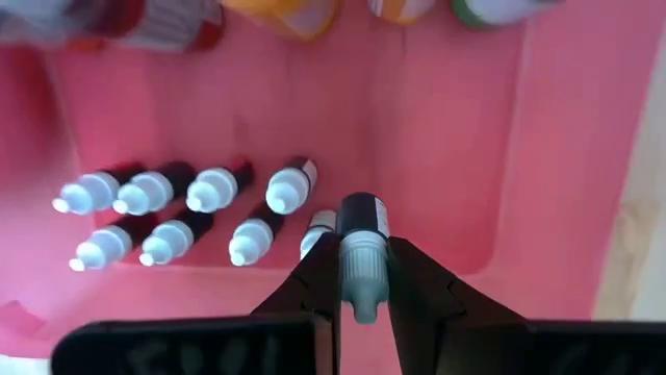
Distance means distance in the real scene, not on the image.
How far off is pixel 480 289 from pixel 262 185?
136 millimetres

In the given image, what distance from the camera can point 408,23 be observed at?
152 mm

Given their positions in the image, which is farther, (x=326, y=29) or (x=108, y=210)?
(x=108, y=210)

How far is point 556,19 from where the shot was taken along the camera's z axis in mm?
148

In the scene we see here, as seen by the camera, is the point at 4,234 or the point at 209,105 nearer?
the point at 209,105

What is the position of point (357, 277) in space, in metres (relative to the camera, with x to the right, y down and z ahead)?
(0.006, 0.023, 0.088)

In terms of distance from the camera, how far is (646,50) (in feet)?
0.489

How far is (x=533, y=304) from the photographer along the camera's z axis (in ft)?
0.631

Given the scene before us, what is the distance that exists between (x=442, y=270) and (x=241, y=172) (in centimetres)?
11.7

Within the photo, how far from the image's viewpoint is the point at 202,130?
0.585 ft

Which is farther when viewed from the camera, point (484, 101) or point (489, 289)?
point (489, 289)

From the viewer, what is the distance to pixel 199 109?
6.88 inches

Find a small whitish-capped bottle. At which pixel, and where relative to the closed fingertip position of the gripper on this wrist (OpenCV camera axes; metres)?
(358, 245), offset (-0.004, -0.004, -0.015)

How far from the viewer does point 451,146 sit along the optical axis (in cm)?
16.9

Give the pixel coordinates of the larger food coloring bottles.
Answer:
[281,13]

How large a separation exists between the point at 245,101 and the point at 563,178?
166mm

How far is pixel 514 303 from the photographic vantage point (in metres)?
0.193

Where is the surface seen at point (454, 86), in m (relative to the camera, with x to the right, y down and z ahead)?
(0.057, -0.050, 0.161)

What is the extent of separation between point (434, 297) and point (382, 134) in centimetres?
11.5
